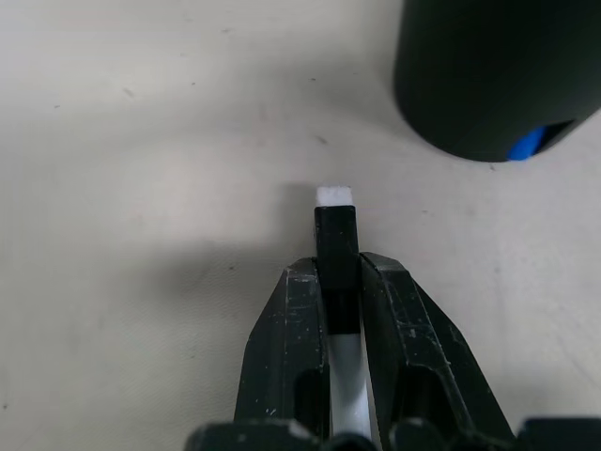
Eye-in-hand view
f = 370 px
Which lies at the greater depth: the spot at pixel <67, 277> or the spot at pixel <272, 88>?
That would be the spot at pixel <272, 88>.
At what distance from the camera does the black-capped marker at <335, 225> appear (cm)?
About 9.7 cm from the camera.
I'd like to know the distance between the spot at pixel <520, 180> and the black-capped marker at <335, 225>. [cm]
It's about 6.9 cm.
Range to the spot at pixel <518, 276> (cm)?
That's 11.1 cm.
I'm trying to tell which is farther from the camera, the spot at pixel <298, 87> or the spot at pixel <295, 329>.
Looks like the spot at pixel <298, 87>.
